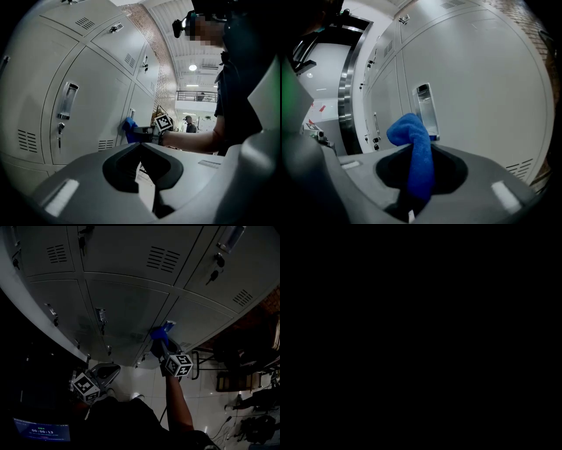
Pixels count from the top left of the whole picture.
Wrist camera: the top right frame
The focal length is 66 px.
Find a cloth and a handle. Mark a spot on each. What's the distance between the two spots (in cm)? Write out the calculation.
Cloth: at (418, 153), depth ≈ 8.3 cm
Handle: at (427, 110), depth ≈ 12.8 cm
Difference in the image plane ≈ 6.3 cm
Depth difference = 12.8 - 8.3 = 4.5 cm
Straight-line distance = √(difference in the image plane² + depth difference²) = √(6.3² + 4.5²) = 7.7 cm
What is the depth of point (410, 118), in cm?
11.7
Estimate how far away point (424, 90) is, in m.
0.127
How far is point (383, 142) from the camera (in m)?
0.273
